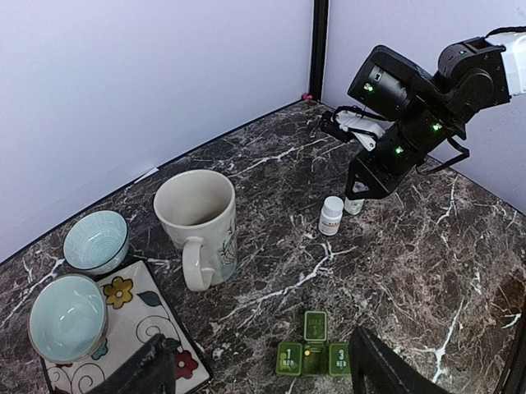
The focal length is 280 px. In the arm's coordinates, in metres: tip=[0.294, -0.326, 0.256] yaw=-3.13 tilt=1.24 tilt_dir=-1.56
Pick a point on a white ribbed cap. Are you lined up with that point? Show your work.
White ribbed cap: pixel (333, 204)
Going straight down, the gripper lands: below the image
Offset right in the image ~ 0.108 m
Offset up in the image ~ 0.256 m
Image right, in the arm's axes = (cos(yaw), sin(yaw)) = (cos(-3.13), sin(-3.13)) = (-1.000, -0.012)
Image up, in the arm's axes = (-sin(yaw), cos(yaw)) = (0.012, -1.000)
Move = offset right * image right + offset up * image up = 0.108 * (-1.000, -0.012) + 0.256 * (0.012, -1.000) = (-0.105, -0.257) m
New position = tip + move = (0.294, -0.326) + (-0.105, -0.257) = (0.189, -0.583) m
Length of the move = sqrt((-0.105)**2 + (-0.257)**2) = 0.278 m
Lined up (within 0.02 m)? 0.278 >= 0.02, so no
